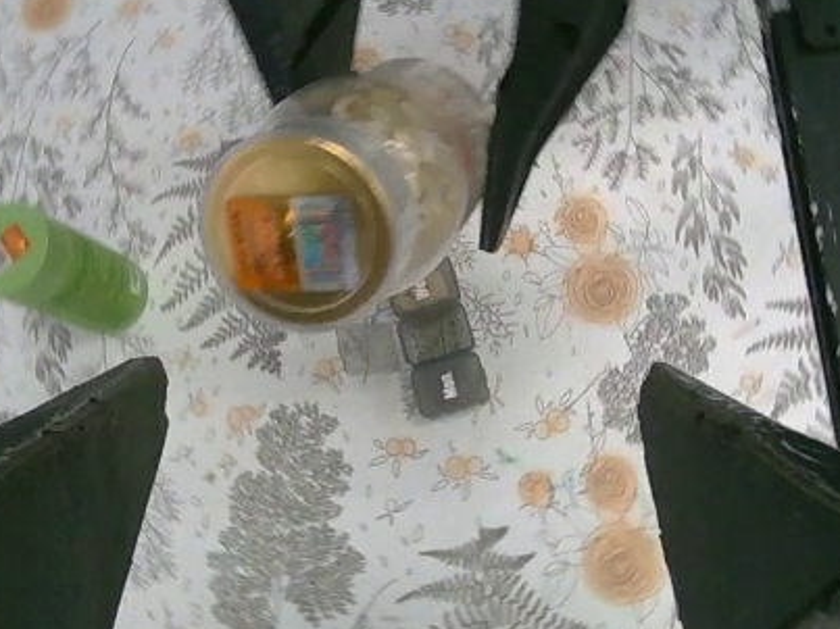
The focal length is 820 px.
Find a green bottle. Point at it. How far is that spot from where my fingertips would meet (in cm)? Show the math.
Where the fingertips would meet: pixel (396, 383), depth ≈ 14.9 cm
Green bottle: pixel (26, 259), depth ≈ 40.6 cm
Forward = object depth - fingertip depth = 40.6 - 14.9 = 25.7 cm
Right of the fingertips ≈ -18.9 cm
Down from the fingertips ≈ -2.9 cm
Distance = √(forward² + right² + down²) = √(25.7² + (-18.9)² + (-2.9)²) = 32.0 cm
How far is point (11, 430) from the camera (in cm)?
10.5
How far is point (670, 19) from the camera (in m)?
0.49
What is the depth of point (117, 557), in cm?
12.6
